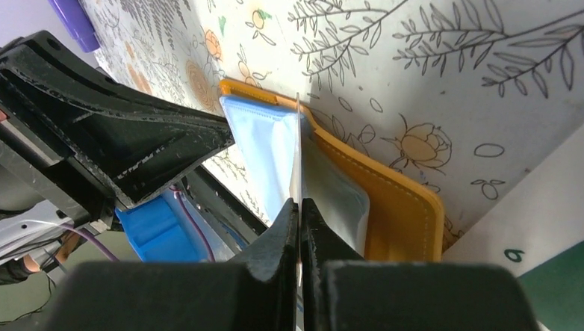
From the viewpoint of this photo, the point at (401,223) is 5.0 inches away.
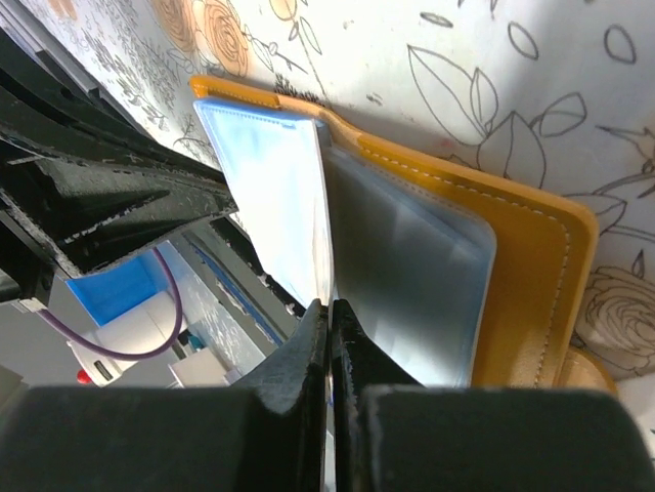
From the viewpoint of this photo, the point at (167,25) is 7.4 inches away.
